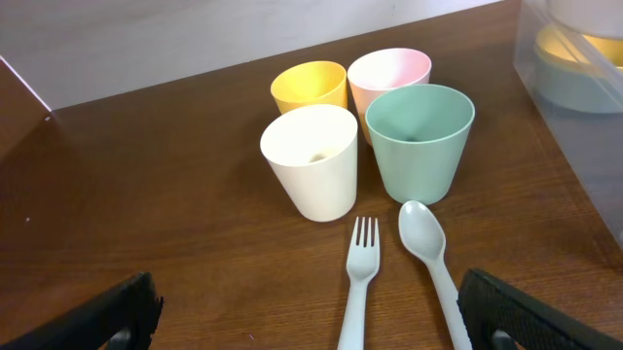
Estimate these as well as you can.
Query: Give me the depth of the yellow bowl at (310, 84).
Options: 13.6 inches | 6.8 inches
Result: 13.6 inches
Query: To get the tool pointing straight at the container at (568, 59), which way do I go and by how much?
Options: left: 7.9 inches, down: 1.8 inches | right: 7.9 inches, up: 1.8 inches | left: 7.9 inches, up: 1.8 inches | right: 7.9 inches, down: 1.8 inches
Result: right: 7.9 inches, up: 1.8 inches
Query: My hand camera: how far up or down to the yellow bowl at (310, 84) from my aim? (in inches)
Result: up: 0.4 inches
Query: How much farther forward along the approach axis is the fork than the fingertips?
Options: 3.5 inches | 5.1 inches
Result: 5.1 inches
Query: do i go right to grab the fork?
Options: Yes | No
Result: Yes
Query: How much does the wrist need to advance for the fingertips to be even with the container at (568, 59)?
Options: 4.0 inches | 7.5 inches
Result: 7.5 inches
